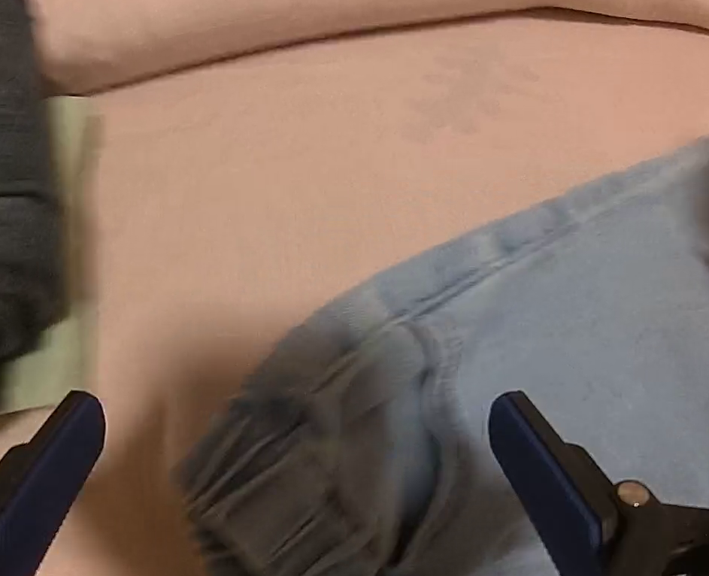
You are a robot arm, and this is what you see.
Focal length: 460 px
closer to camera (the spot at pixel <588, 132> vs the spot at pixel <575, 318>): spot at pixel <575, 318>
farther-by the spot at pixel <615, 315> vs the spot at pixel <173, 509> (cm): 2.4
farther-by the spot at pixel <366, 82> vs the spot at pixel <352, 507> (cm): 9.5
the spot at pixel <659, 85> ↔ the spot at pixel <366, 82> distance (cm): 19.8
the spot at pixel <659, 85> distance from lens (cm): 23.7
